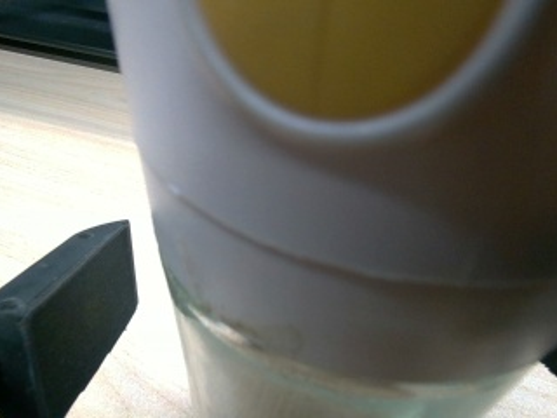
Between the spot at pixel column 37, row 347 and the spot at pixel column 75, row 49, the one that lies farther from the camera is the spot at pixel column 75, row 49.
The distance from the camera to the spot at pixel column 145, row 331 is 163mm.
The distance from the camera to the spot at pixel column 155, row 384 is 145mm.
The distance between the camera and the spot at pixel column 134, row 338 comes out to 160mm.
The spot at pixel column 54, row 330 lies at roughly 63mm from the camera.
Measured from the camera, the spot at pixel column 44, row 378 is 61mm away.
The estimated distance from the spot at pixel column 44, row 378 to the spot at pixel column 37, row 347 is 6mm.
